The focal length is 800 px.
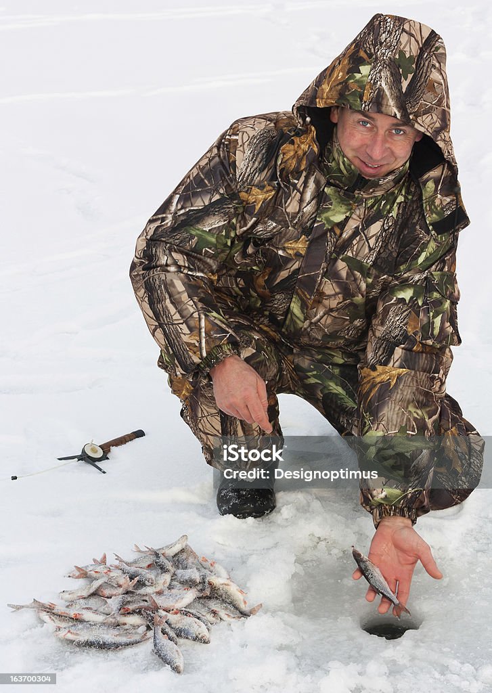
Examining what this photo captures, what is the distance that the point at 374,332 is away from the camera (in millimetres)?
2527

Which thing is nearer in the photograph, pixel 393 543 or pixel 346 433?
pixel 393 543

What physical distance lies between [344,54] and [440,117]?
34cm

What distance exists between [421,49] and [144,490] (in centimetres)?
169

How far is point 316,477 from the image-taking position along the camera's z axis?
2885mm

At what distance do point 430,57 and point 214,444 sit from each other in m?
1.38

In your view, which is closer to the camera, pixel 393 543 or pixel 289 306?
pixel 393 543

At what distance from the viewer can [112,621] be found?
81.4 inches

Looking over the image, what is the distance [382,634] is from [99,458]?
130 centimetres

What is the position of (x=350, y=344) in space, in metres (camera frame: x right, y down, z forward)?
(0.36, -0.01, 2.72)

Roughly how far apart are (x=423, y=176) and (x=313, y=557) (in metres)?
1.21

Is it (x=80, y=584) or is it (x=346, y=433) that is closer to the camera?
(x=80, y=584)

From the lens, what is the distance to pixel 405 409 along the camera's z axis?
237cm

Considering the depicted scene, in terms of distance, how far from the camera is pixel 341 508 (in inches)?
106

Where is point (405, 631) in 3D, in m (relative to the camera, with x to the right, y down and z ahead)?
(0.44, 0.78, 2.18)

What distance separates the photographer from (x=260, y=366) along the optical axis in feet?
8.57

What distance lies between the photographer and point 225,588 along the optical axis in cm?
221

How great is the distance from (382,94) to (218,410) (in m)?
1.10

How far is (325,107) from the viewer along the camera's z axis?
7.84 feet

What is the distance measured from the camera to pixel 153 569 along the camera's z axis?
229 cm

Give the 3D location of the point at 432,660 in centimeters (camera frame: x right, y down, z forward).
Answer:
(47, 79, 199)
